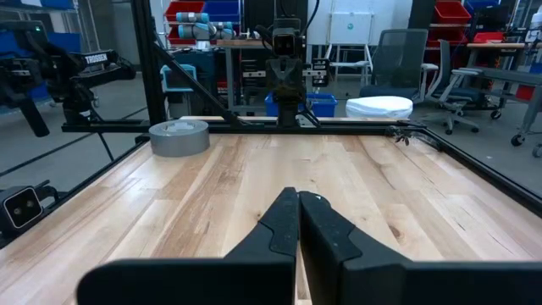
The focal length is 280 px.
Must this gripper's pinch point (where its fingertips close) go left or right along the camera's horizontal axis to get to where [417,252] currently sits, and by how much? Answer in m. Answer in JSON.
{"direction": "right", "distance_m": 0.165}

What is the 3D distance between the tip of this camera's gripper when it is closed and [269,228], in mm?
39

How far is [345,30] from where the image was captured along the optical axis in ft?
14.499

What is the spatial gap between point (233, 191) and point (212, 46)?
2281 mm

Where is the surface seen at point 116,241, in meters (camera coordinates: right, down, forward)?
(-0.198, 0.111, 0.346)

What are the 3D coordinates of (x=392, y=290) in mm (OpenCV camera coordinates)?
(18, 20, 41)

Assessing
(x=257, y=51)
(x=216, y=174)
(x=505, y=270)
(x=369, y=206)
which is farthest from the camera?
(x=257, y=51)

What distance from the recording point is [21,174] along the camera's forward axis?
2.146 metres

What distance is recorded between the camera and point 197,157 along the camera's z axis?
60.3 cm

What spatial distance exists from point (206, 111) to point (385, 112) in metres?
1.731

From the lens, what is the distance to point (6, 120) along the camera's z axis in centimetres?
349.1

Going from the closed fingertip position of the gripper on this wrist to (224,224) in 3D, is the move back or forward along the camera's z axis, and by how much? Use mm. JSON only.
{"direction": "forward", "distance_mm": 273}

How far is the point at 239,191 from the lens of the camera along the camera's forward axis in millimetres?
466

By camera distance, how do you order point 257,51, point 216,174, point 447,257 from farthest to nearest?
point 257,51
point 216,174
point 447,257

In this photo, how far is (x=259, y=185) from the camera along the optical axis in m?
0.485

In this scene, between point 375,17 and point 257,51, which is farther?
point 375,17

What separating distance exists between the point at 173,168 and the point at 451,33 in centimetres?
469.3

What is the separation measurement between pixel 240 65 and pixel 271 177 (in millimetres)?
2324

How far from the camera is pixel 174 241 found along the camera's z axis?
13.63 inches

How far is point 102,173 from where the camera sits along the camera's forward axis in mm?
529

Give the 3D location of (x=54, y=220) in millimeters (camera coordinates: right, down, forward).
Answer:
(-311, 95, 387)

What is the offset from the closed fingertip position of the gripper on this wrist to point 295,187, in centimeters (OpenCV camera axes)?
(3.1, 3.9, 36.7)

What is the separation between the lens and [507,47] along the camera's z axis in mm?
3000

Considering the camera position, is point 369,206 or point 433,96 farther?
point 433,96

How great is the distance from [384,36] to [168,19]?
273.8 cm

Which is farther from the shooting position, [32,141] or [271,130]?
[32,141]

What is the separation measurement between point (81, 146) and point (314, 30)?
366.0 centimetres
